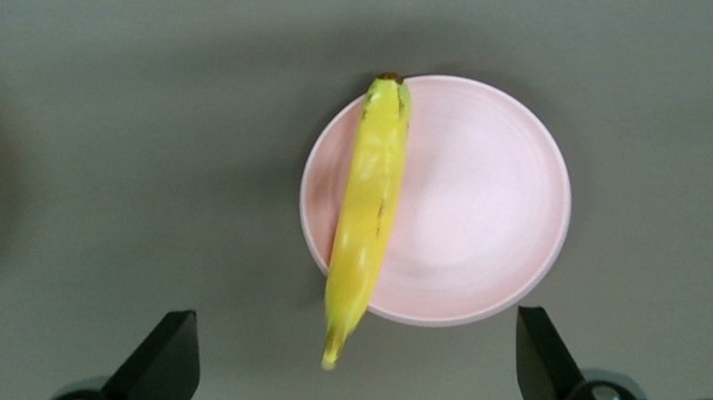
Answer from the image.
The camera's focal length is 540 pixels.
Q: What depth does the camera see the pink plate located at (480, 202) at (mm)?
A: 415 millimeters
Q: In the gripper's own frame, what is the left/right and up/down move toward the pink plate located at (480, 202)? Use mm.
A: Right by 81 millimeters; down by 32 millimeters
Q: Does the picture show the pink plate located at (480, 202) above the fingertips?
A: Yes
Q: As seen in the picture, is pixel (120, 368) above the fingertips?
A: No
